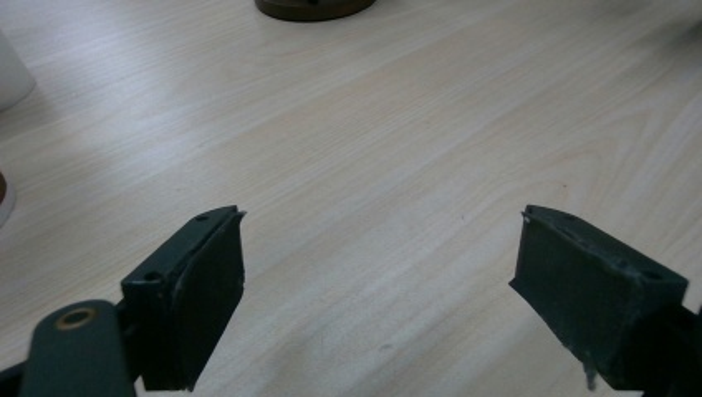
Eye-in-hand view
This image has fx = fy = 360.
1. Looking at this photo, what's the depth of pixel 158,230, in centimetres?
16 centimetres.
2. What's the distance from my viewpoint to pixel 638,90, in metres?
0.21 metres.
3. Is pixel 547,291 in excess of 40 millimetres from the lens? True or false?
True.
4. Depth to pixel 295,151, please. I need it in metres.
0.19 metres.
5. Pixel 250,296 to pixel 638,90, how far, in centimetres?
24 centimetres.
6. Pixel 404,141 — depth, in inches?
7 inches.
